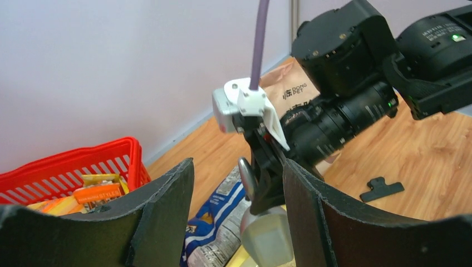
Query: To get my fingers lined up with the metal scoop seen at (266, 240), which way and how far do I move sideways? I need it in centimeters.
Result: right 3.8
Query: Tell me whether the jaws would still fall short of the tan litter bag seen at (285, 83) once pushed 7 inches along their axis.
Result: Yes
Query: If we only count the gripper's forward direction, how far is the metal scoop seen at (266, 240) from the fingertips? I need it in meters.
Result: 0.017
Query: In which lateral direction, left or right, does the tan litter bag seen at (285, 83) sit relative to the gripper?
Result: right
